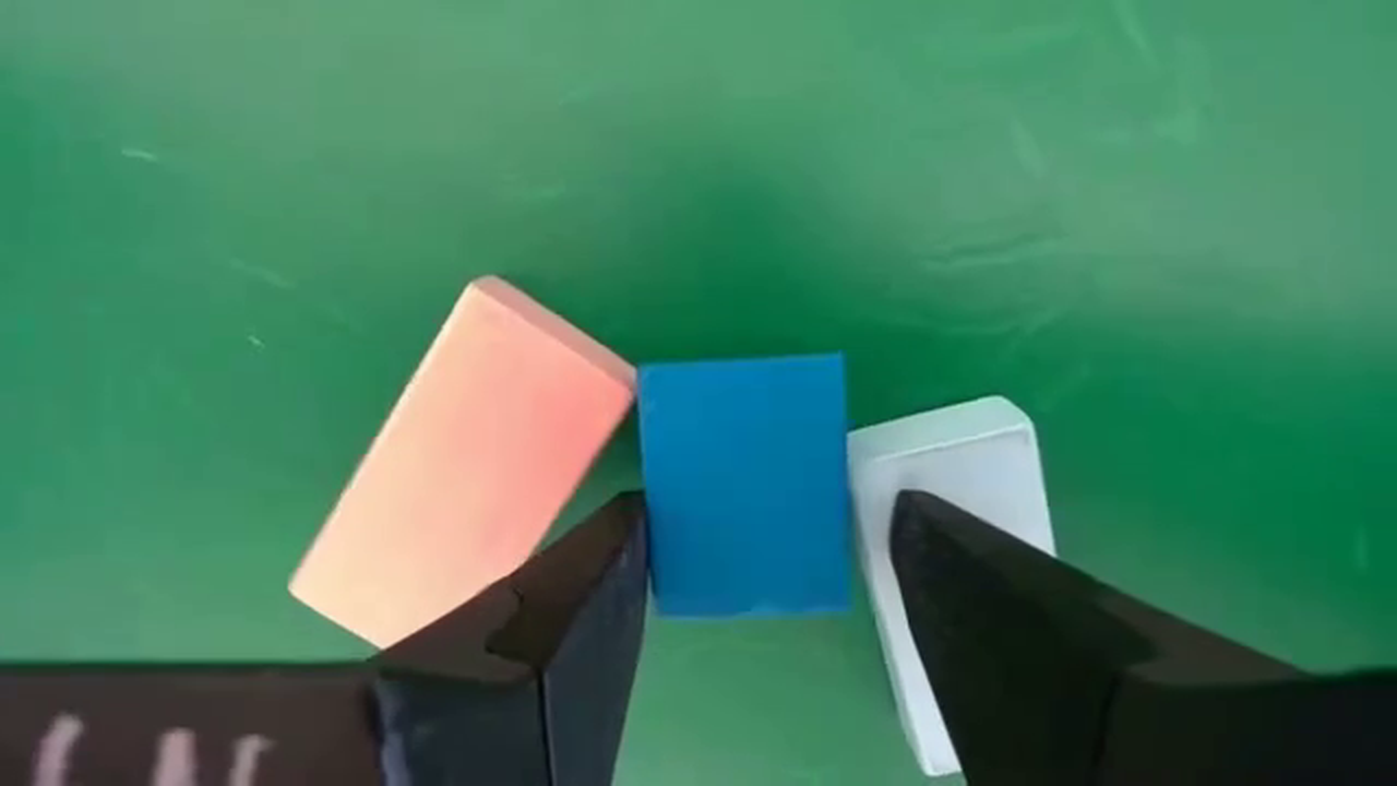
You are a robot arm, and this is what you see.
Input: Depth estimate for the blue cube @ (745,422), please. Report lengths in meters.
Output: About 0.09 meters.
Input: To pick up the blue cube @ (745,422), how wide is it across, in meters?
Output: That'd be about 0.03 meters.
